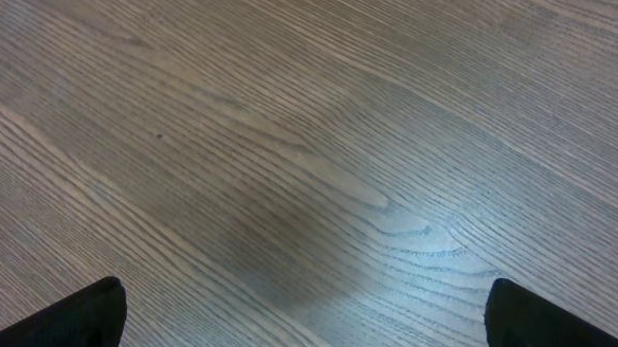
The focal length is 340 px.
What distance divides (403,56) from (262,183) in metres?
0.163

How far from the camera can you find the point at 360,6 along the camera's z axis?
1.003 feet

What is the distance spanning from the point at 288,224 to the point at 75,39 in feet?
0.874

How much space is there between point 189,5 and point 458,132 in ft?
0.871

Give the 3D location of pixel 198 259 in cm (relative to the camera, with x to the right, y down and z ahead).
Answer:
(-9.3, 7.2, 28.5)

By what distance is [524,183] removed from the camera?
27.9 cm

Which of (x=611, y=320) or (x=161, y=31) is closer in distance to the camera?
(x=611, y=320)

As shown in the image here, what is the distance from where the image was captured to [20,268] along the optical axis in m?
0.292

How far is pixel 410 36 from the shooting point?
30.0cm

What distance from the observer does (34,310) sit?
286 millimetres

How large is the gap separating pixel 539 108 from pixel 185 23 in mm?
316

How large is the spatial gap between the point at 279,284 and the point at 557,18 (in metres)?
0.322

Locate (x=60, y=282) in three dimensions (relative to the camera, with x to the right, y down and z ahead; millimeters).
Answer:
(-214, 95, 288)

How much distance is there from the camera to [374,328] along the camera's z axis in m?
0.271

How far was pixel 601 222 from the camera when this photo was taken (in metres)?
0.272

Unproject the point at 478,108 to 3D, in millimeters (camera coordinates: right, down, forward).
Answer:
(141, -54, 289)

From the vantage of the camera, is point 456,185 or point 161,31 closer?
point 456,185

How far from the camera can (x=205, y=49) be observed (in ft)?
1.014

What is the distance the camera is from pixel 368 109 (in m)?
0.294

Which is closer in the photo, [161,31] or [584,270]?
[584,270]

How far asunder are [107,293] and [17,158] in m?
0.317
